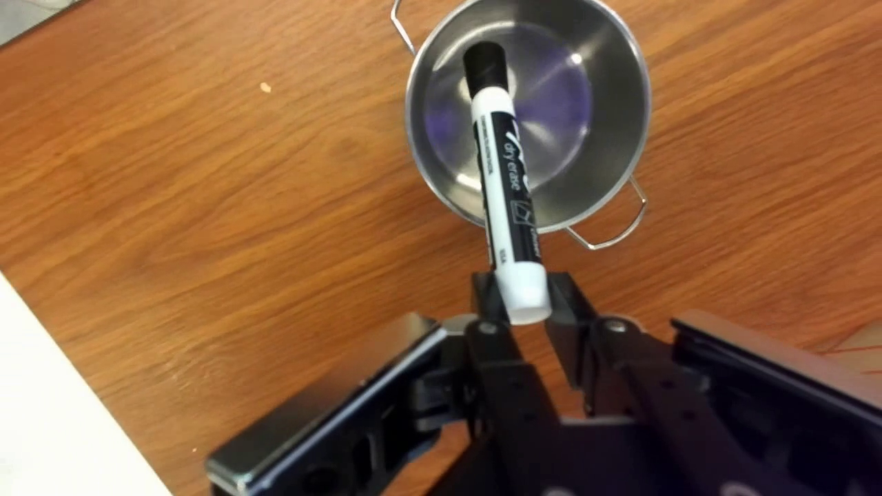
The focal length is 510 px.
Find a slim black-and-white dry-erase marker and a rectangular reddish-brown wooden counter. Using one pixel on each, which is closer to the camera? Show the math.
Slim black-and-white dry-erase marker: at (506, 186), depth: about 17.2 cm
Rectangular reddish-brown wooden counter: at (275, 207), depth: about 27.9 cm
Comparison: 17.2 < 27.9
Closer: slim black-and-white dry-erase marker
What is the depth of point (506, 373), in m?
0.101
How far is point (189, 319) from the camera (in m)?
0.298
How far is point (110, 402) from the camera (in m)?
0.314
